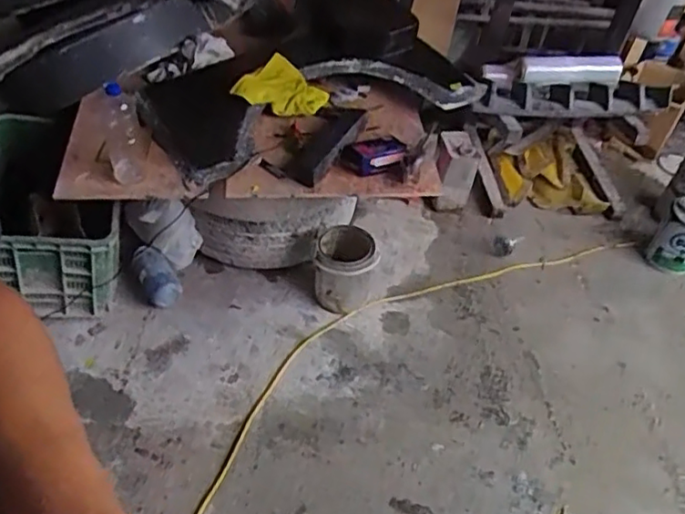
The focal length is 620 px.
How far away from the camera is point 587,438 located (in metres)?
1.624

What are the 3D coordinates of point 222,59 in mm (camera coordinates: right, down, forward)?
(-371, -610, 1906)

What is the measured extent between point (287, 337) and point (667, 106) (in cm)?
154.0

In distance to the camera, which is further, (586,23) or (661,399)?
(586,23)

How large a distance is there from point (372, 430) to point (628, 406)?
0.711 m

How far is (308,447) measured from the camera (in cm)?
153.8

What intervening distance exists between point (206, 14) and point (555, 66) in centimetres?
120.4

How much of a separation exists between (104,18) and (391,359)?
1293mm

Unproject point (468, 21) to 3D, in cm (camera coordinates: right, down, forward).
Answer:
(55.4, -103.5, 270.7)

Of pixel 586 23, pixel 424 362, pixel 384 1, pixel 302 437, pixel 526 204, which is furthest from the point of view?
pixel 586 23

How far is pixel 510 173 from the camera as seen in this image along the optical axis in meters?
2.292

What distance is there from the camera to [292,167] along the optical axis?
161.4cm

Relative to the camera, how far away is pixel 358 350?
1756 mm

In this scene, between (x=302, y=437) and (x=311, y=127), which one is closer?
(x=302, y=437)

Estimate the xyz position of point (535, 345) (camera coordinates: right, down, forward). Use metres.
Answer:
(0.564, 0.260, 1.804)

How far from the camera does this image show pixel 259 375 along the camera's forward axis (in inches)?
66.25

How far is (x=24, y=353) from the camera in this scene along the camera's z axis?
0.364m

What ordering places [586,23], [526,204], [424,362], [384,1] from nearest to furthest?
[424,362], [384,1], [526,204], [586,23]

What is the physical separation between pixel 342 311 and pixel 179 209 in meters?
0.564

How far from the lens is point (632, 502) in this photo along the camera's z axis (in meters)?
1.511

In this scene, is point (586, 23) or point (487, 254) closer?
point (487, 254)

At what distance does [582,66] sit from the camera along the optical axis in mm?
2065

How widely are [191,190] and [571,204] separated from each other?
4.560 ft
